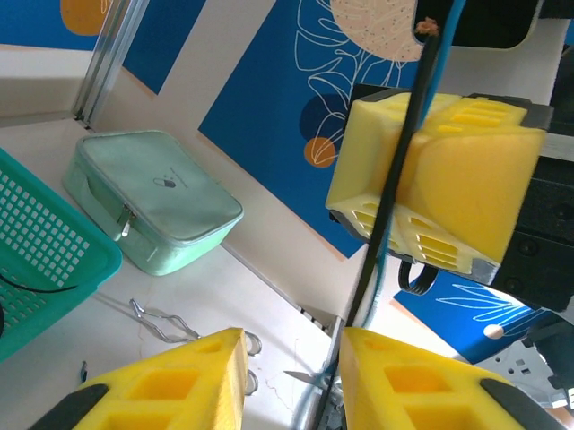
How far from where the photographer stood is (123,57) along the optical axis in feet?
2.373

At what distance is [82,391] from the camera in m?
0.065

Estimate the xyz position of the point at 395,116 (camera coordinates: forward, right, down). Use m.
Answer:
(0.084, 0.026, -0.023)

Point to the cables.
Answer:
(369, 269)

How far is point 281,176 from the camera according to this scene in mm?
719

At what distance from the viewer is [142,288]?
0.537m

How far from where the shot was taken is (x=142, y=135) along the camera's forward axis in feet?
2.166

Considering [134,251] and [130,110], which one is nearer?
[134,251]

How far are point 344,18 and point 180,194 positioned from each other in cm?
41.0

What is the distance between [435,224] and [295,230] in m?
0.676

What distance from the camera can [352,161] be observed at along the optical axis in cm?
9.2

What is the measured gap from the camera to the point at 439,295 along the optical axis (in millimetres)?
712

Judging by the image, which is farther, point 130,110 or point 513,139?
point 130,110

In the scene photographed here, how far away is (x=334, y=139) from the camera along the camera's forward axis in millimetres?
663

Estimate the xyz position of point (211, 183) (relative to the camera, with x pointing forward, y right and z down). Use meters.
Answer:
(0.695, -0.150, -0.062)

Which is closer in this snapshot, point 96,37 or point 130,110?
point 96,37

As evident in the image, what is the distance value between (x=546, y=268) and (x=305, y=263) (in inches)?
25.97

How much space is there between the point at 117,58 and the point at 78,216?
444mm
